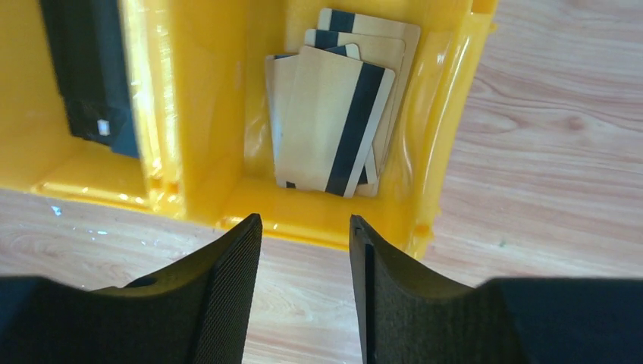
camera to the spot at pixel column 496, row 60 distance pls approximately 17.6 centimeters
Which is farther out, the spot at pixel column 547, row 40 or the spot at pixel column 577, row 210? the spot at pixel column 577, row 210
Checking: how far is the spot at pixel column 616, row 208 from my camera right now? approximately 20.1 centimeters
